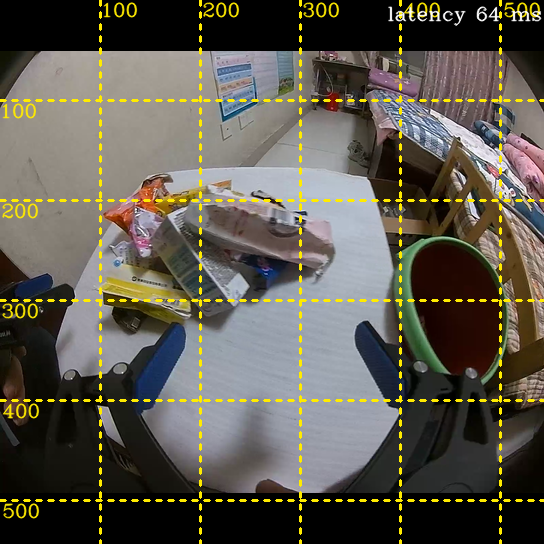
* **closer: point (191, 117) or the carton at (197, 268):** The carton at (197, 268)
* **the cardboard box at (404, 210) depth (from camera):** 75 cm
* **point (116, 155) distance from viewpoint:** 43 cm
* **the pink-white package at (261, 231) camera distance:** 20 cm
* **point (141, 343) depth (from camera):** 22 cm
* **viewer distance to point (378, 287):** 25 cm
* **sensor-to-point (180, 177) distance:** 42 cm
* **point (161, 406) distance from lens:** 18 cm
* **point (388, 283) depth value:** 25 cm
